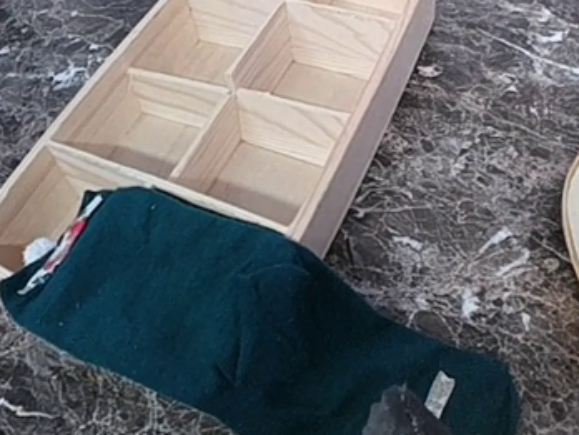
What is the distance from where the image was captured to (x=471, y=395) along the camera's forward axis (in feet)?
0.811

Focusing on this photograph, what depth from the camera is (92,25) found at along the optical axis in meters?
0.434

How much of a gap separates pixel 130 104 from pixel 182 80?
45mm

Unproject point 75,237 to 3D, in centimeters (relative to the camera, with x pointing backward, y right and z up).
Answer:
(-25.2, -9.9, -0.9)

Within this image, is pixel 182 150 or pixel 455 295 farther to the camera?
pixel 182 150

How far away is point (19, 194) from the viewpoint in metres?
0.282

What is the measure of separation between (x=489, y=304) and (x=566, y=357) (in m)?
0.049

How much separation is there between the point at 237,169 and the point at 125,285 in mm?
118

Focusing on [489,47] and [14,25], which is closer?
[489,47]

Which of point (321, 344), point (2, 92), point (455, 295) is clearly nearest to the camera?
point (321, 344)

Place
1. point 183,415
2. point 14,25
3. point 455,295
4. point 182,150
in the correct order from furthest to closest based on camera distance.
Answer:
point 14,25 → point 182,150 → point 455,295 → point 183,415

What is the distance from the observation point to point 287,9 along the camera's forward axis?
0.341 meters

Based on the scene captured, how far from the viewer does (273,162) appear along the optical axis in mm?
331

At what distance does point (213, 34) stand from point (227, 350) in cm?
24.8

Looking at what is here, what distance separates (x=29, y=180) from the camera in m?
0.287

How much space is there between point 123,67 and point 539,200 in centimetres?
25.8

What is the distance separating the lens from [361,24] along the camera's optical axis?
0.327 meters

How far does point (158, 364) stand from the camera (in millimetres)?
212

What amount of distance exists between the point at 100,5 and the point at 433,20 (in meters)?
0.274

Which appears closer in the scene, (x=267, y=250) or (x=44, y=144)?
(x=267, y=250)

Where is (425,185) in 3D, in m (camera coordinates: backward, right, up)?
(-0.319, 0.077, 0.018)

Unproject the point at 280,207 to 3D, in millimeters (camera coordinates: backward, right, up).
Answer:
(-314, -5, 5)

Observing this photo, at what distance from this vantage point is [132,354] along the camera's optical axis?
0.213 metres
